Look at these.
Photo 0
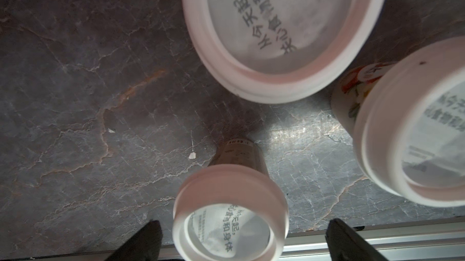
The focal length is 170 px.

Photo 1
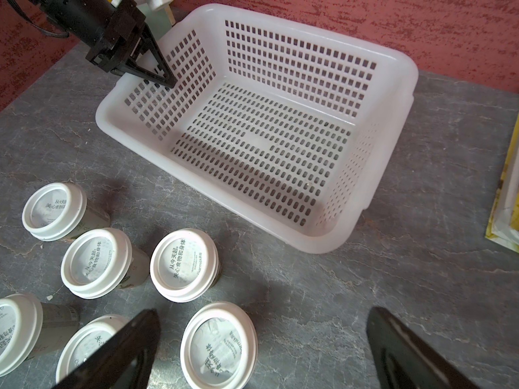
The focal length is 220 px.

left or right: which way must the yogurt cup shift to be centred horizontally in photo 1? right
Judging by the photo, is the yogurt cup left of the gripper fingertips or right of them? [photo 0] right
